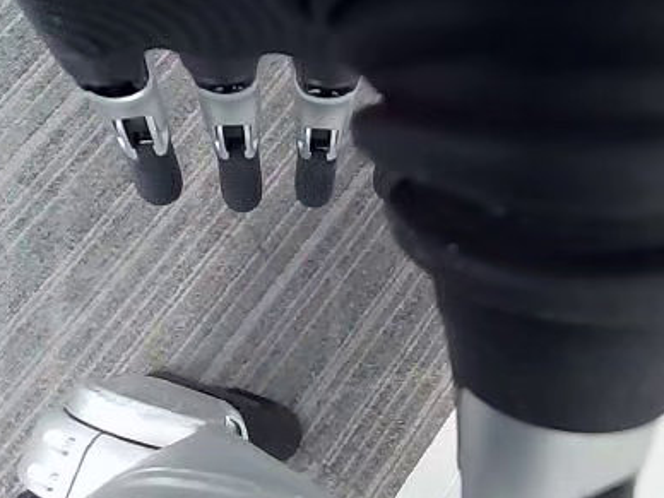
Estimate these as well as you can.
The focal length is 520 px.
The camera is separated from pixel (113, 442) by 10.9 in.
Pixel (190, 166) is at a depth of 22.7 in.
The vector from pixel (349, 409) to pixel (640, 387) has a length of 21.2 in.
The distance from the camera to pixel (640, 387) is 3.0 in.
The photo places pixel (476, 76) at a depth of 2.4 in.
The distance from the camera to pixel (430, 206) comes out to 3.0 in.
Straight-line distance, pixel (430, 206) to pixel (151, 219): 21.1 in.
